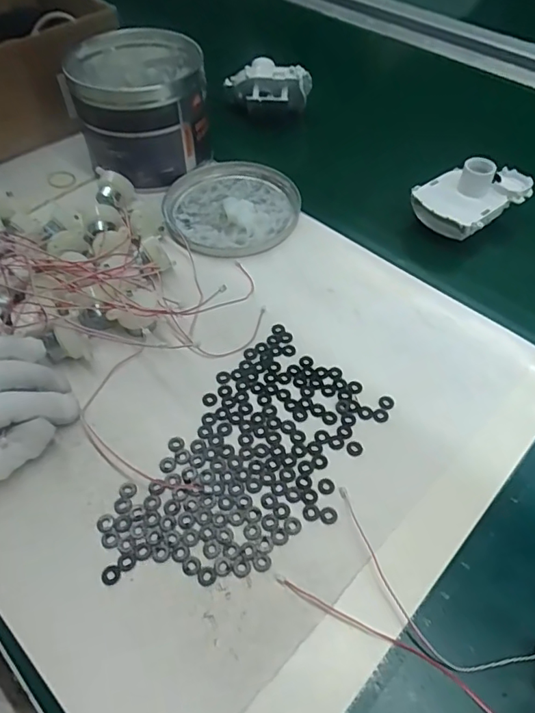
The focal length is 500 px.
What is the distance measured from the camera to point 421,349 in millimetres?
393

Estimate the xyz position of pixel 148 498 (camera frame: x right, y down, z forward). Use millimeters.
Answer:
(-75, 89, 316)

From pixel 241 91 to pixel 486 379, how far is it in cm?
42.1

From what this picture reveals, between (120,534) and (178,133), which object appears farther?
(178,133)

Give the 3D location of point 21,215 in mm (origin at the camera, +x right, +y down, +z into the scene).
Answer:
(-218, -124, 445)

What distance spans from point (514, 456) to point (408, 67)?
108.3cm

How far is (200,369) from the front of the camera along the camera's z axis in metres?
0.376

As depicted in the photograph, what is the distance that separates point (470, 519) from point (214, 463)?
6.46 inches

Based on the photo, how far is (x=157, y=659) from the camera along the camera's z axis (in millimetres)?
266

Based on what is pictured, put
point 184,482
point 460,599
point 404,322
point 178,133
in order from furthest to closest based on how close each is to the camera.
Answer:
1. point 178,133
2. point 404,322
3. point 184,482
4. point 460,599

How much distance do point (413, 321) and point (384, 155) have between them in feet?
3.627

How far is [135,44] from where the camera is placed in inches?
19.99

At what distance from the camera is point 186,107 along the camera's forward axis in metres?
0.463

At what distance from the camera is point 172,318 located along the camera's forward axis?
0.392 metres

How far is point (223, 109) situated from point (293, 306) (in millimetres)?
358

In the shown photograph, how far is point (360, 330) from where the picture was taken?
15.98 inches

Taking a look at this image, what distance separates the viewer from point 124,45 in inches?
19.88

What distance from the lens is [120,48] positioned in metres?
0.505

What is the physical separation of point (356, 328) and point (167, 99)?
0.847ft

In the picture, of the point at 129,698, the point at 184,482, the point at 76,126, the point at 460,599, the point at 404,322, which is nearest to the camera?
the point at 129,698

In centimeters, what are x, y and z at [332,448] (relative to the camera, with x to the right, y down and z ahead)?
(4.4, 6.2, 34.0)

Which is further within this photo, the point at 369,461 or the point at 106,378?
the point at 106,378

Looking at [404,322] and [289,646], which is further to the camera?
[404,322]
